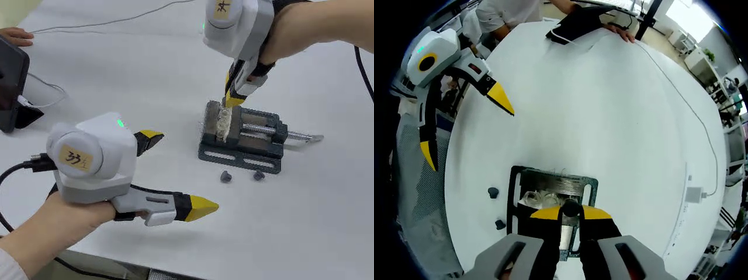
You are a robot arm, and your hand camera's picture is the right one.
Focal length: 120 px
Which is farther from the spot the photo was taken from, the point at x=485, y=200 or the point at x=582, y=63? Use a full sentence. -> In terms of distance to the camera, between the point at x=485, y=200 and the point at x=582, y=63 the larger belongs to the point at x=582, y=63.
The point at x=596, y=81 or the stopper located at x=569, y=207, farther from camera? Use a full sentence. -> When the point at x=596, y=81 and the stopper located at x=569, y=207 are compared by camera distance, the farther is the point at x=596, y=81.
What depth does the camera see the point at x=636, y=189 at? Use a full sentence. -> The distance from the camera to the point at x=636, y=189 is 191mm.
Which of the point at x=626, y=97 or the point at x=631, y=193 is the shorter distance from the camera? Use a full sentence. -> Comparing the point at x=626, y=97 with the point at x=631, y=193, the nearer to the camera is the point at x=631, y=193.
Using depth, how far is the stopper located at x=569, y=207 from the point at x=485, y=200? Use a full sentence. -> distance from the stopper located at x=569, y=207 to the point at x=485, y=200 is roughly 164mm
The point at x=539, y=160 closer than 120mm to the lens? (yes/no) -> no
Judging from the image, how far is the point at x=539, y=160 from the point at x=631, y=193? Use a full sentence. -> Going straight from the point at x=539, y=160 to the point at x=631, y=193 covers 170mm.
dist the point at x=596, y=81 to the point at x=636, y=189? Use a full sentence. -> The distance from the point at x=596, y=81 to the point at x=636, y=189 is 224mm.
